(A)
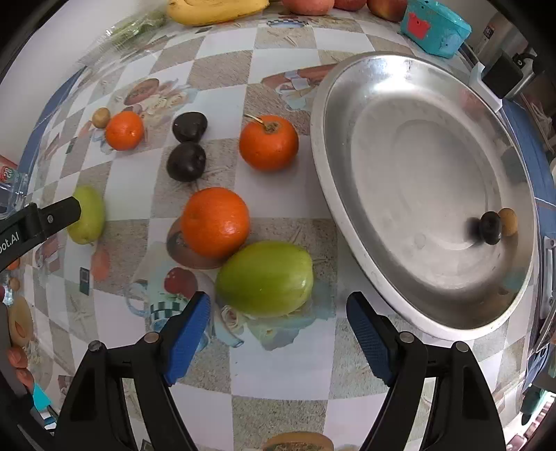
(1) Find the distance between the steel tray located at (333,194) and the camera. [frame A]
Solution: Its depth is about 9.9 centimetres.
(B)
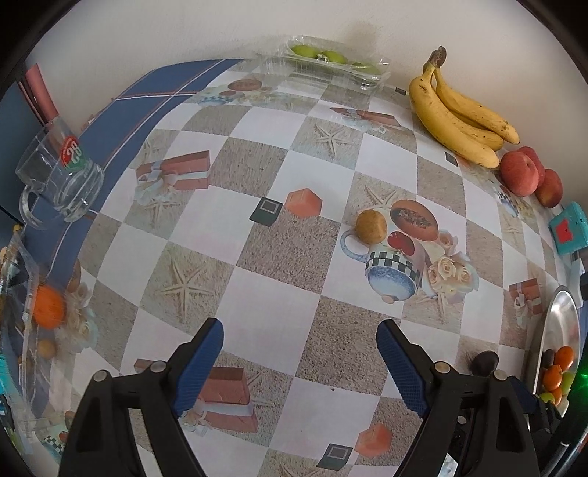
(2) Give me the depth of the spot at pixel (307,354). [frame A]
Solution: Looks like 11.9 centimetres.
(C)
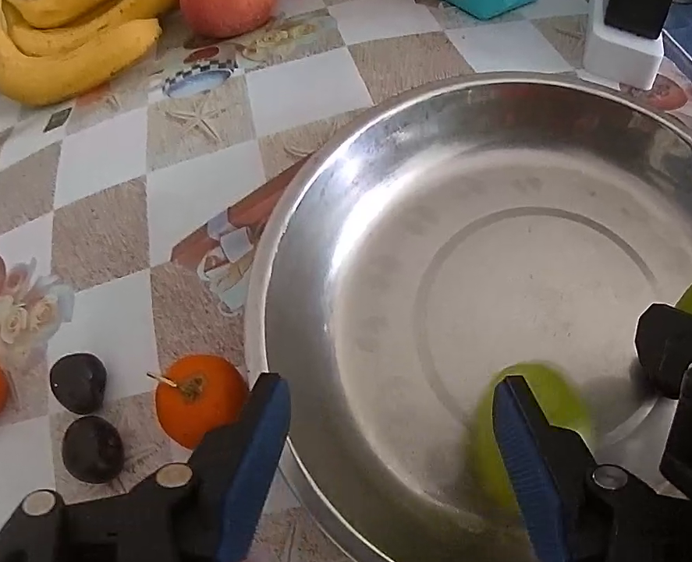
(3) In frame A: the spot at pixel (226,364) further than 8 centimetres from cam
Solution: yes
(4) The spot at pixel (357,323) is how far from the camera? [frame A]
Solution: 9.7 centimetres from the camera.
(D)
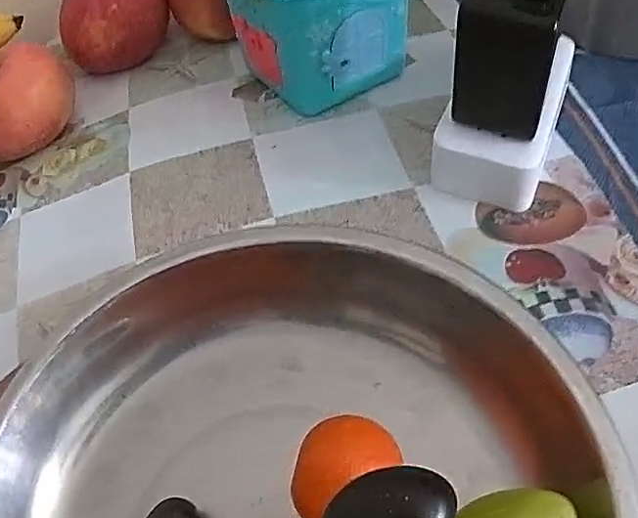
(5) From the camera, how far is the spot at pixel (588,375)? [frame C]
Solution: Maybe 17.4 centimetres.
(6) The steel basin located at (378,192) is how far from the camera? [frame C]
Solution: The steel basin located at (378,192) sits about 21.5 centimetres away.
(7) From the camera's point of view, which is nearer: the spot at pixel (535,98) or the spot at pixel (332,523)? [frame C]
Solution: The spot at pixel (332,523) is closer.
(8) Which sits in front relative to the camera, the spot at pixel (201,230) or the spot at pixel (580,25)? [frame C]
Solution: The spot at pixel (201,230), I think.
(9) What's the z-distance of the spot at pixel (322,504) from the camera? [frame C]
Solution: The spot at pixel (322,504) sits about 13.7 centimetres away.
